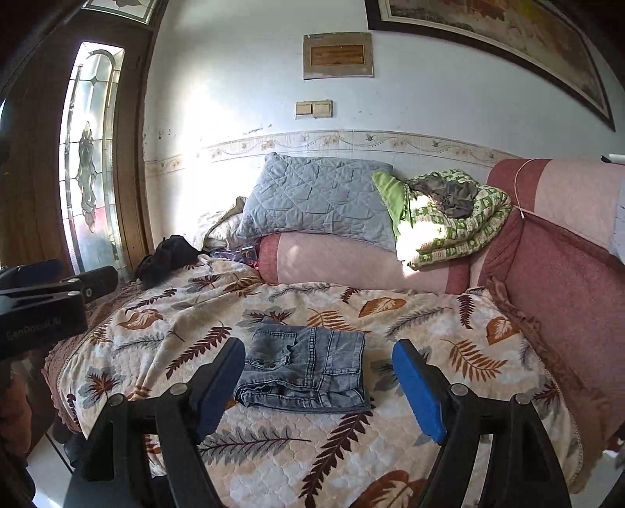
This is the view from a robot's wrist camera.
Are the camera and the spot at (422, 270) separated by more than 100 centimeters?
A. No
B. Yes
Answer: A
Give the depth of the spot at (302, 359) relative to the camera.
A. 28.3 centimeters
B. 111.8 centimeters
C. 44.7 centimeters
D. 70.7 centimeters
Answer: C
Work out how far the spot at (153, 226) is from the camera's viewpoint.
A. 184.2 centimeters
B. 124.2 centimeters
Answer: B
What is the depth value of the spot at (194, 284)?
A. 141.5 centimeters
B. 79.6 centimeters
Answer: B
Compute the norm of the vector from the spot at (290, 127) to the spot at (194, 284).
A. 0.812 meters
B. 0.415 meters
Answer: A
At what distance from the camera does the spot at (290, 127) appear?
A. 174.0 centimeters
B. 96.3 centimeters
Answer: B
